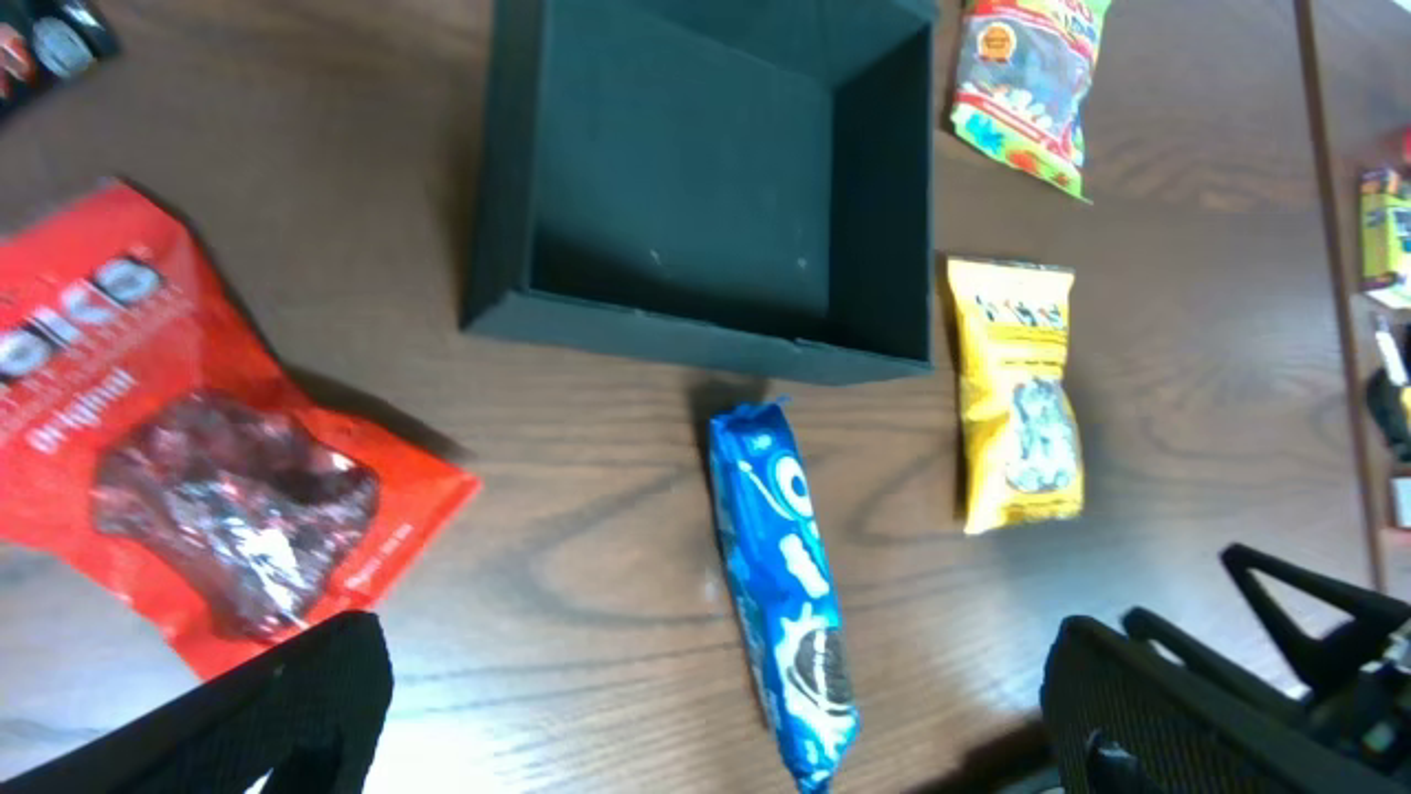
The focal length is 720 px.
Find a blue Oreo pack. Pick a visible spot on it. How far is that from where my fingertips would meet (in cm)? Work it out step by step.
Where the fingertips would meet: pixel (703, 651), depth ~ 9.5 cm
Blue Oreo pack: pixel (785, 585), depth ~ 33.3 cm
Forward = object depth - fingertip depth = 33.3 - 9.5 = 23.8 cm
Right of the fingertips ~ 3.6 cm
Down from the fingertips ~ 5.4 cm
Total distance = sqrt(forward**2 + right**2 + down**2) = sqrt(23.8**2 + 3.6**2 + 5.4**2) = 24.7 cm
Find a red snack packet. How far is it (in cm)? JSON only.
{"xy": [190, 477], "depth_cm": 22.0}
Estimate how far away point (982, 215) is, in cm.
48.8
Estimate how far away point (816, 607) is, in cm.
33.3
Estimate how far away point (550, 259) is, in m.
0.33
